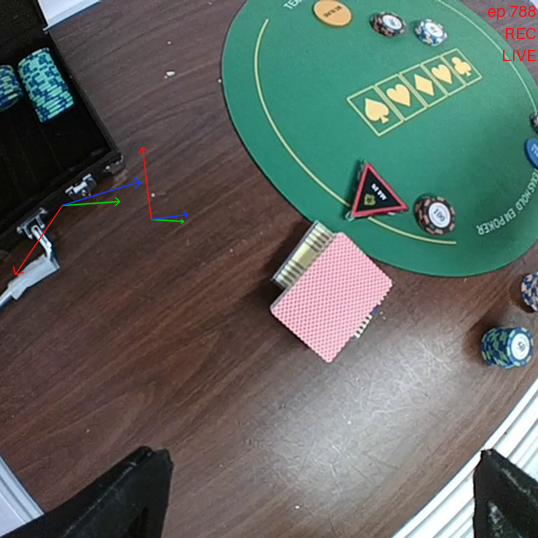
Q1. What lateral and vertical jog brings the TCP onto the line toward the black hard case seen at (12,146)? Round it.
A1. Left 30 cm, then up 9 cm.

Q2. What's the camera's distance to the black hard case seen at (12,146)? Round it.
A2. 27 cm.

